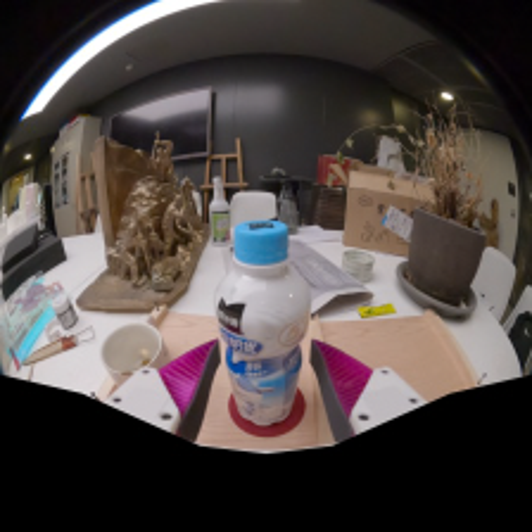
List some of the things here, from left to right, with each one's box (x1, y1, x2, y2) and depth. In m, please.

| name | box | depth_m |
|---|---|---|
| bronze sculpture | [78, 133, 209, 311] | 0.407 |
| white cup | [102, 323, 169, 385] | 0.221 |
| wooden tray | [159, 311, 475, 451] | 0.258 |
| white bottle | [209, 176, 230, 245] | 0.648 |
| white bottle | [214, 221, 311, 425] | 0.099 |
| red round coaster | [228, 390, 306, 437] | 0.189 |
| cardboard box | [342, 171, 432, 256] | 0.616 |
| yellow label | [359, 304, 397, 318] | 0.364 |

